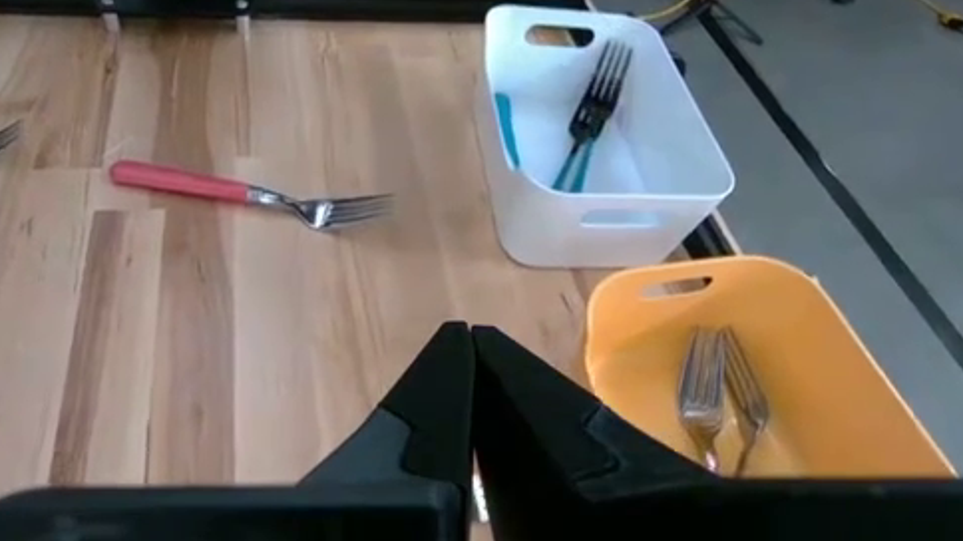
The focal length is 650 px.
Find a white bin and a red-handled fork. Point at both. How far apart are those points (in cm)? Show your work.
White bin: at (657, 178), depth: about 47.8 cm
Red-handled fork: at (321, 213), depth: about 43.9 cm
Offset across the image: about 24.5 cm
Depth offset = 47.8 - 43.9 = 3.9 cm
Straight-line distance = sqrt(offset across the image^2 + depth offset^2) = sqrt(24.5^2 + 3.9^2) = 24.8 cm
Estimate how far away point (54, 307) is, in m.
0.370
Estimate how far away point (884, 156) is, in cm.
203.7
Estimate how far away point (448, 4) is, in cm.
61.3
